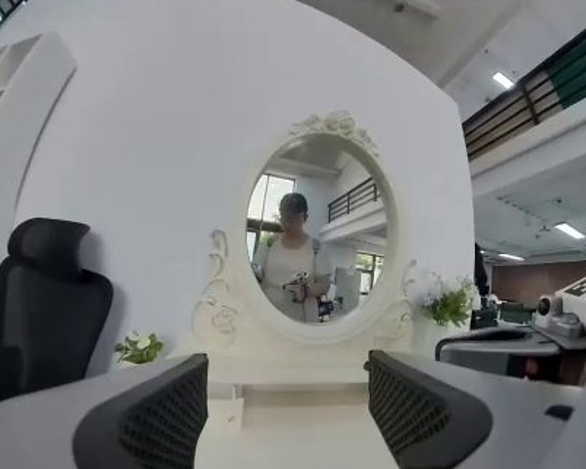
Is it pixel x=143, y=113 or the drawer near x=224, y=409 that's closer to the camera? the drawer near x=224, y=409
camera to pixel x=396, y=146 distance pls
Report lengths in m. 0.747 m
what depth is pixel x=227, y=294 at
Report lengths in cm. 53.8 cm
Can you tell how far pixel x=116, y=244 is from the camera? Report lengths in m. 0.585 m
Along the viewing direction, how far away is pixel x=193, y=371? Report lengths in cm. 7.5 cm
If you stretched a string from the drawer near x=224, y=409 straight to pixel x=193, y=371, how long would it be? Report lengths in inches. 14.8 in
